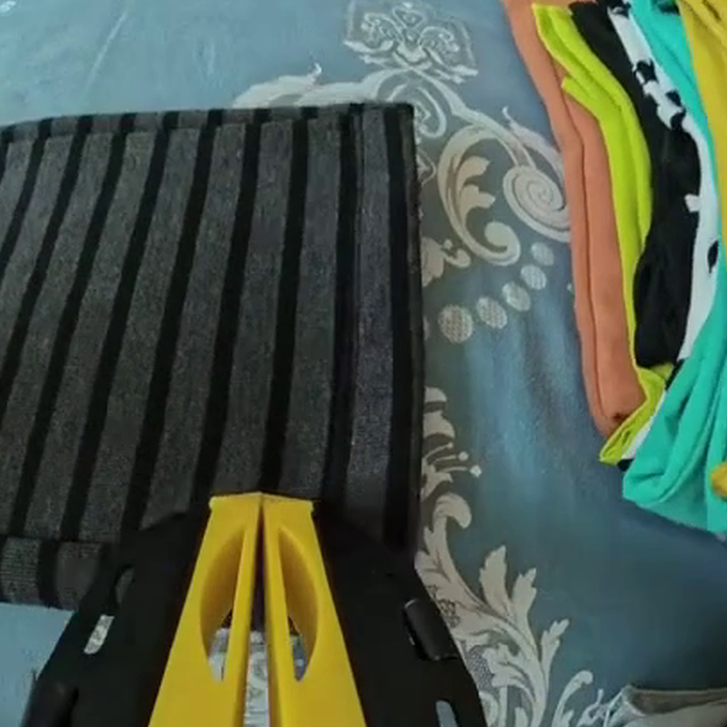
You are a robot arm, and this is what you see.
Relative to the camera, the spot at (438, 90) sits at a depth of thirty-four centimetres.
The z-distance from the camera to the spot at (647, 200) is twenty-four centimetres.
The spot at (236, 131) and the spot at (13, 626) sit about twenty-eight centimetres from each other.
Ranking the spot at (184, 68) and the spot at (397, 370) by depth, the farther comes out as the spot at (184, 68).
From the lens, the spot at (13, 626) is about sixteen centimetres away.
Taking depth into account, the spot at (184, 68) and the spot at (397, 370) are twenty-seven centimetres apart.
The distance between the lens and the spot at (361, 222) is twenty-five centimetres.
